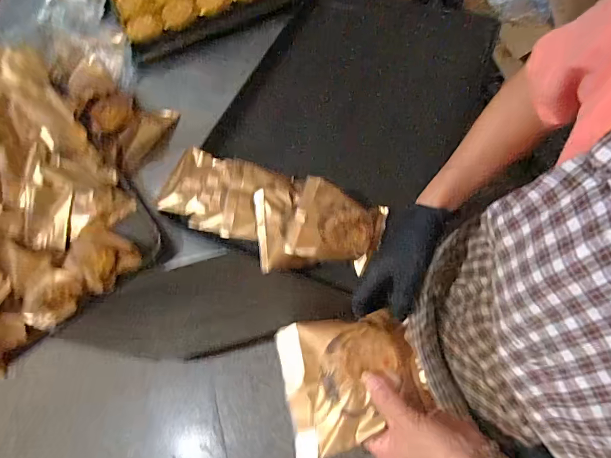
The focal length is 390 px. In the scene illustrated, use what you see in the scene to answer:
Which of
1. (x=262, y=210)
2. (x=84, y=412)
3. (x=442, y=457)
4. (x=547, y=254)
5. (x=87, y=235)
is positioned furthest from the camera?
(x=84, y=412)

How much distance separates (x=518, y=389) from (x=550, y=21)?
1.181 meters

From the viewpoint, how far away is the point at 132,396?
1.452 m

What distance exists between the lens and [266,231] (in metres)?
0.551

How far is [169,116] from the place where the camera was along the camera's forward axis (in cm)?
78.6

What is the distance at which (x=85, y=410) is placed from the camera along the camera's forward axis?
1.426 meters

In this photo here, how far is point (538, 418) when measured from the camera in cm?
28.2

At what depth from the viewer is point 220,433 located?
4.174 feet

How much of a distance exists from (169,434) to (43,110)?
1.077 m

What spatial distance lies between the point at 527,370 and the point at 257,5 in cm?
89.8

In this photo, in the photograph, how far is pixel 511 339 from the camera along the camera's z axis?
27.7cm

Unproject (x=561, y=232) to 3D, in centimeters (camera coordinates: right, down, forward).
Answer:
(15.6, 0.2, 22.6)

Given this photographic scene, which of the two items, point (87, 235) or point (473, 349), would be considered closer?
point (473, 349)

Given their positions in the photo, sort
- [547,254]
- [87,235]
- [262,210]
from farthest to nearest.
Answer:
[87,235]
[262,210]
[547,254]

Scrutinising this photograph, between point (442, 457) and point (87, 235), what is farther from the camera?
point (87, 235)

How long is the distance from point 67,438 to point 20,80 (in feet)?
3.880

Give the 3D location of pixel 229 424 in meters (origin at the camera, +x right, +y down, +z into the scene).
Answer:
(-0.237, 0.622, 1.262)

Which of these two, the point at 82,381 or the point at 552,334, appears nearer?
the point at 552,334

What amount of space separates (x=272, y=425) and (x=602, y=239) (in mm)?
1241

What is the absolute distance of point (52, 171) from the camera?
0.669 m

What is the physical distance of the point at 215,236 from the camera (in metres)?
0.609

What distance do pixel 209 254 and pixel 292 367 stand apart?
315mm

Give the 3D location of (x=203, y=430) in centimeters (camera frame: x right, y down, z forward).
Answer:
(-32.3, 64.7, 128.6)
